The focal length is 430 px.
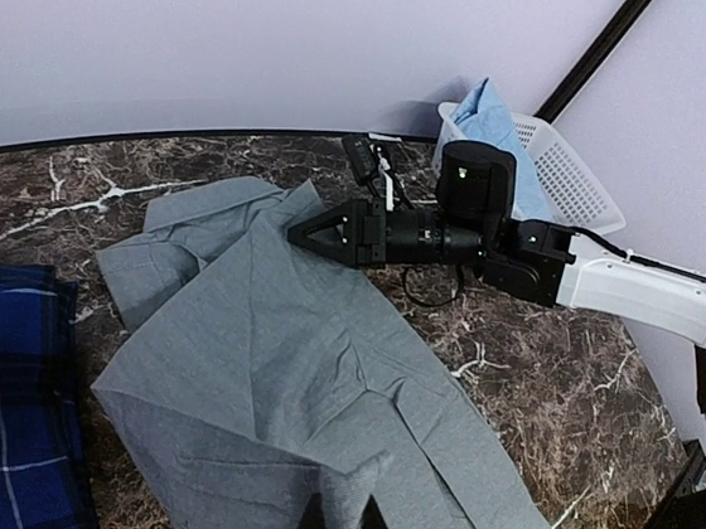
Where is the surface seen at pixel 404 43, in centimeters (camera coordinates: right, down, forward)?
(7.4, -31.1, 55.4)

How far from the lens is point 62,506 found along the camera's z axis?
0.637ft

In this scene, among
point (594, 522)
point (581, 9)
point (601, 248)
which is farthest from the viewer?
point (581, 9)

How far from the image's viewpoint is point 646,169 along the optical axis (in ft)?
2.244

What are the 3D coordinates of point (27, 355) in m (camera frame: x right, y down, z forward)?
(-0.220, 0.060, 0.230)

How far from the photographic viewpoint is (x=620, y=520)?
42.9 cm

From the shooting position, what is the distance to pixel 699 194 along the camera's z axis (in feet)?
1.967

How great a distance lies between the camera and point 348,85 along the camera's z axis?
58.4 cm

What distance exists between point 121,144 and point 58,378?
1.015 ft

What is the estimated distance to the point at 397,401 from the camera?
0.390m

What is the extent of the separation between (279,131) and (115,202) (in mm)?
279

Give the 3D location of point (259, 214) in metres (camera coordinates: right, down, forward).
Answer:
(-0.099, -0.053, 0.449)

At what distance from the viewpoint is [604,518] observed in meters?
0.421

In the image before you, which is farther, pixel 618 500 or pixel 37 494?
pixel 618 500

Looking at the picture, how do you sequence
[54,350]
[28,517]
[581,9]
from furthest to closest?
[581,9] > [54,350] > [28,517]

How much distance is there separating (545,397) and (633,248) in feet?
1.430

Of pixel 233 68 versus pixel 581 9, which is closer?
pixel 233 68

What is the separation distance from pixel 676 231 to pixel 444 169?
1.886 feet

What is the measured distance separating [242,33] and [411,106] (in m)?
0.321

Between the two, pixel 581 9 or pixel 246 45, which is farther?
pixel 581 9

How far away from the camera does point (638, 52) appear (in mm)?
643

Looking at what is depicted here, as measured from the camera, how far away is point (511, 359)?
507 mm

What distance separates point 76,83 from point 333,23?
317 millimetres
